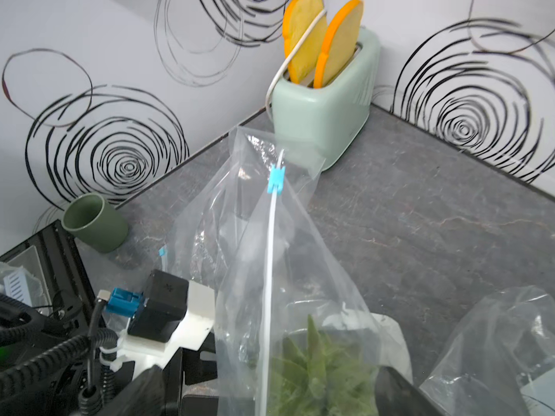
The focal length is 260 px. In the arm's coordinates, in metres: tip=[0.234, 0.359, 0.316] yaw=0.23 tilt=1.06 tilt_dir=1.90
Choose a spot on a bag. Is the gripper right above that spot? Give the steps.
Bag: pixel (531, 401)
Where the gripper would land: (306, 407)
Error right in the image: about 0.246 m
Error up in the image: about 0.007 m
Image right, in the arm's axes = (cos(yaw), sin(yaw)) = (cos(0.23), sin(0.23)) = (0.974, 0.228)
Image up, in the arm's axes = (-sin(yaw), cos(yaw)) = (-0.228, 0.974)
Move = error right * image right + error up * image up = 0.246 * (0.974, 0.228) + 0.007 * (-0.228, 0.974) = (0.238, 0.063) m
Target = tip + move = (0.234, 0.359) + (0.238, 0.063) = (0.472, 0.422) m
Length of the move = sqrt(0.238^2 + 0.063^2) = 0.246 m
Lined up (within 0.02 m)? 0.246 >= 0.02, so no
